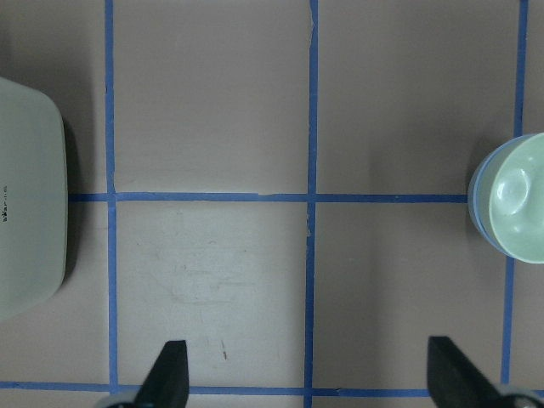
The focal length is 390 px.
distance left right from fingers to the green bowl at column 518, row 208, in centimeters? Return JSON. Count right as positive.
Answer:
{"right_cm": 26.6}
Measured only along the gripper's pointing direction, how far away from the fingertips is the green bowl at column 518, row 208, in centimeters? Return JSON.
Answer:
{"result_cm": 30.0}
